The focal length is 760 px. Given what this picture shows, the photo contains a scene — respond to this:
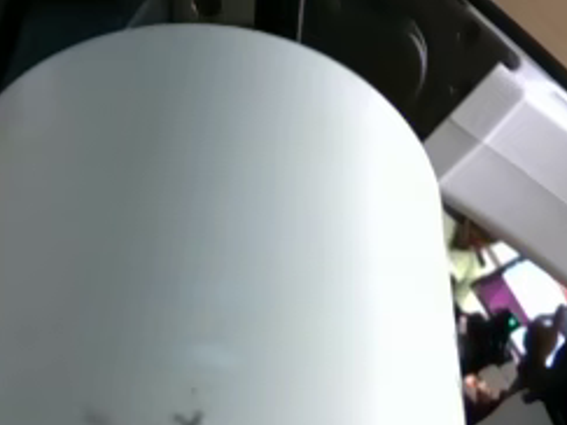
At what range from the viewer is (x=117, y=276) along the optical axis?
0.07 m

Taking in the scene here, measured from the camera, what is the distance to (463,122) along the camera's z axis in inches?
9.35

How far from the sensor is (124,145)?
0.08m

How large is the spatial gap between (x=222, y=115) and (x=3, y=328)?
32 mm

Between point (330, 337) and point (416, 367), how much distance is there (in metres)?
0.01

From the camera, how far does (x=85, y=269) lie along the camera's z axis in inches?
2.81

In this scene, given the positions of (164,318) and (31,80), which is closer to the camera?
(164,318)

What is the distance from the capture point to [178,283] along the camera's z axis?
7.0 cm

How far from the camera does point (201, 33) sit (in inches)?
3.57

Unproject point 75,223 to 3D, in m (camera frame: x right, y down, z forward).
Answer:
(-0.021, 0.001, 0.075)

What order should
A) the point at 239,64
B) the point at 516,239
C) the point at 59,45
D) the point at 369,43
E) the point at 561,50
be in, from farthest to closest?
the point at 561,50
the point at 516,239
the point at 369,43
the point at 59,45
the point at 239,64

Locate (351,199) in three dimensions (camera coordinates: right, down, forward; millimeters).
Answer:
(7, -1, 86)

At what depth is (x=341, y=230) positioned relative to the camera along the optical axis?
82 millimetres

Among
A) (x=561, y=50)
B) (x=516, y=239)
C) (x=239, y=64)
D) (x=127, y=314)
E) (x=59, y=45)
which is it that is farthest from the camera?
(x=561, y=50)

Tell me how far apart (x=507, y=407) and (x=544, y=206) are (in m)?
0.17

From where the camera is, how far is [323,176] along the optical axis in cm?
8.4

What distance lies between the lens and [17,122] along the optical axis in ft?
0.30

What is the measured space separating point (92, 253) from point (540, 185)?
211 mm

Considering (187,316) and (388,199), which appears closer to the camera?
(187,316)

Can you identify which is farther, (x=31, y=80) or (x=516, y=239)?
(x=516, y=239)

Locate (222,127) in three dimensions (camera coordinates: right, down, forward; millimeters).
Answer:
(-7, -9, 83)

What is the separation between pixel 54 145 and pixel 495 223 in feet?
0.68
